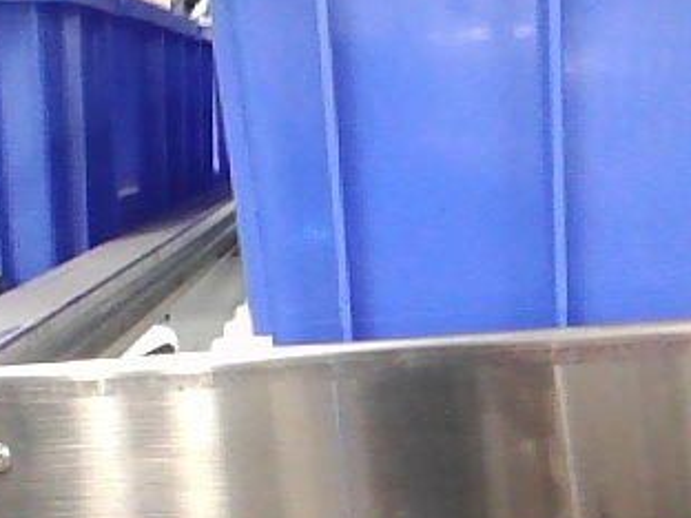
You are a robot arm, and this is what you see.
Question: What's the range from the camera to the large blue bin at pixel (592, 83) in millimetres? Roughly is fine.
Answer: 319 millimetres

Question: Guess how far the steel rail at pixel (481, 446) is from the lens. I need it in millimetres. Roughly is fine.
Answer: 301 millimetres

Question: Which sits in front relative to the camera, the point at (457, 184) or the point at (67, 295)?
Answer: the point at (457, 184)

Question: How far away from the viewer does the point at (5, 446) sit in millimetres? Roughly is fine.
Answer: 312 millimetres

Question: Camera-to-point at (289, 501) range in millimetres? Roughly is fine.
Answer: 304 millimetres

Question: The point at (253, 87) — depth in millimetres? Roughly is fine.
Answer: 327 millimetres

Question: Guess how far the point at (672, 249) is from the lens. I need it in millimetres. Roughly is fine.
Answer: 326 millimetres

